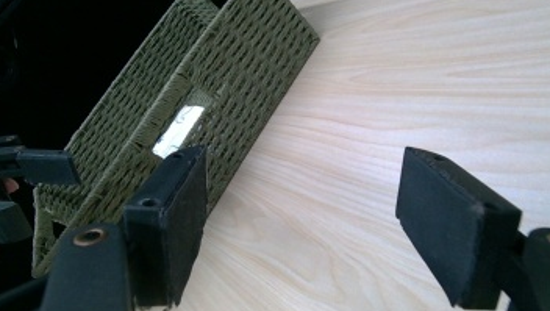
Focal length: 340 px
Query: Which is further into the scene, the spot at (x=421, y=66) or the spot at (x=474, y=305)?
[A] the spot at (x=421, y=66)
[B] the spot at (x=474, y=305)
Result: A
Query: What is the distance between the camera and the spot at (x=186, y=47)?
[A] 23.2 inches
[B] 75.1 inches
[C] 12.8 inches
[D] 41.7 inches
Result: A
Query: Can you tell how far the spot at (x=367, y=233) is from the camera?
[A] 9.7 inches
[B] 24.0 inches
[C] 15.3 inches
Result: A
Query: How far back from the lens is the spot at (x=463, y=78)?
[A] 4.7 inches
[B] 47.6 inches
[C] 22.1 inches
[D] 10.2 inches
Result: D
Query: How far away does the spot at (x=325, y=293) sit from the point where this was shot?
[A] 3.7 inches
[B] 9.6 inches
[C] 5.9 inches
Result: B
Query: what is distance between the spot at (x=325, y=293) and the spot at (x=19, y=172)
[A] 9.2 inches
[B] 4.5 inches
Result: A
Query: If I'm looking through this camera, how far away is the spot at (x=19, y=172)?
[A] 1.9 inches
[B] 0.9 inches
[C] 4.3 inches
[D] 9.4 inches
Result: D
